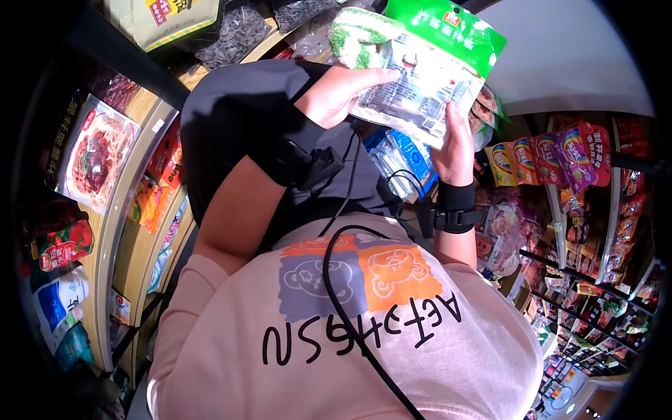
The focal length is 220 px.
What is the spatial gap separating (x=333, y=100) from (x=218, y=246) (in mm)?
228

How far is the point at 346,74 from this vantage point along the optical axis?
19.3 centimetres

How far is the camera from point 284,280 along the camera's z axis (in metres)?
0.198

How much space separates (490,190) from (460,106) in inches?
32.11

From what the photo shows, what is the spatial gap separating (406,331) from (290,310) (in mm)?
103

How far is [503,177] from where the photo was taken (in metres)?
0.630

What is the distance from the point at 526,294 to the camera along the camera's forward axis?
61.33 inches

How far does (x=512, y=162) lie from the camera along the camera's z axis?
0.571m

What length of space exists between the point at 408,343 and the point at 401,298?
4.3 cm

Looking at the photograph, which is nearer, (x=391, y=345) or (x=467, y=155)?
(x=391, y=345)

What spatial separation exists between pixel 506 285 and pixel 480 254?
2.962 feet

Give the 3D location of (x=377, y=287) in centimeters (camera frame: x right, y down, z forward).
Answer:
(3.3, 6.8, 19.5)

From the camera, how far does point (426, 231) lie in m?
0.332

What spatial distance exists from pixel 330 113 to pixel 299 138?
0.149ft

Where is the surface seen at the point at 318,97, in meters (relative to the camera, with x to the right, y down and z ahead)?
(-0.026, -0.125, 0.204)

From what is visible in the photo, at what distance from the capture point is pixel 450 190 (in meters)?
0.306

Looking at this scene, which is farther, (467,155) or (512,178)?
(512,178)

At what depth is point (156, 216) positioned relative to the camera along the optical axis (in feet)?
1.428

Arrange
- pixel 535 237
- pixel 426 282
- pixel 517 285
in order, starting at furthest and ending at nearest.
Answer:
1. pixel 517 285
2. pixel 535 237
3. pixel 426 282

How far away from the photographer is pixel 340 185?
0.402 meters

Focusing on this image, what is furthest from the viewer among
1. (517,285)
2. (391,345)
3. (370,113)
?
(517,285)

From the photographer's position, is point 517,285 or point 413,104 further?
point 517,285

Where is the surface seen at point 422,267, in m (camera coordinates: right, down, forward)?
(0.083, 0.054, 0.208)
